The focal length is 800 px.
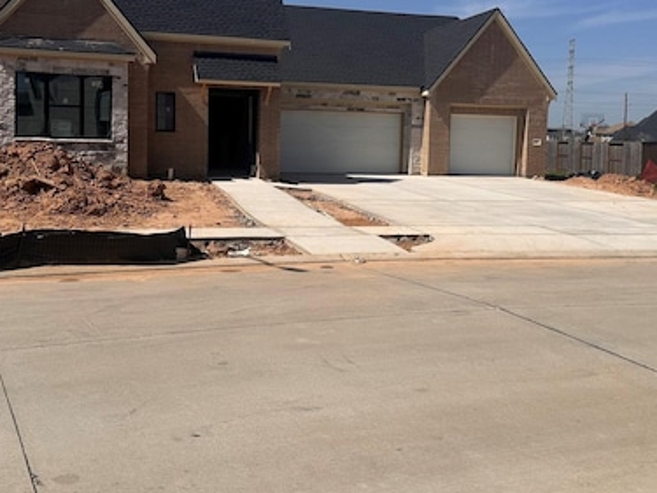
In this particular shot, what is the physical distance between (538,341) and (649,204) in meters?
19.1

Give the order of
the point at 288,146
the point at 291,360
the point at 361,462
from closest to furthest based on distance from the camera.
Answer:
the point at 361,462, the point at 291,360, the point at 288,146

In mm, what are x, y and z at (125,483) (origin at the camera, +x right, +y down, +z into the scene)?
(-1149, 1330, 4657)

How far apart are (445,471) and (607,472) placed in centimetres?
97

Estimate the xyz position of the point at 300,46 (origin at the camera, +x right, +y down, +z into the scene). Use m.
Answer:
(-1.18, -8.40, 33.21)

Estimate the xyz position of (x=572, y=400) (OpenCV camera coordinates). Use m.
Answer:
(1.87, 1.17, 6.27)

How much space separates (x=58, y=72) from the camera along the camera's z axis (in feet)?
75.3

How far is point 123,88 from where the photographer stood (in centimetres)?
2345

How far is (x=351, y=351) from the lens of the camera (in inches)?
298

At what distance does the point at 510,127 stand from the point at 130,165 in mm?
17334

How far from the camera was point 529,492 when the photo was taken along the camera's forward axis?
4.69m

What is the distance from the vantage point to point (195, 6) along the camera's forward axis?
27189 mm

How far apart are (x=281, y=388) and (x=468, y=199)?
1830 centimetres

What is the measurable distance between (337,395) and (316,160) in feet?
86.9

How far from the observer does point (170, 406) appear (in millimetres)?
5959

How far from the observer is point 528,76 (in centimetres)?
3390

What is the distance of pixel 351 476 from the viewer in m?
4.85

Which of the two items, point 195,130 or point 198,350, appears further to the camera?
point 195,130

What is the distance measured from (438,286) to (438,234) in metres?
5.35

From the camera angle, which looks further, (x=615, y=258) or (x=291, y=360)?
(x=615, y=258)

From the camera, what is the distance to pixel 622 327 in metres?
8.87

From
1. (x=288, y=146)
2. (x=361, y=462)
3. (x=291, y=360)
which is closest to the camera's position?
(x=361, y=462)

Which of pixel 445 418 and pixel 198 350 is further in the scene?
pixel 198 350
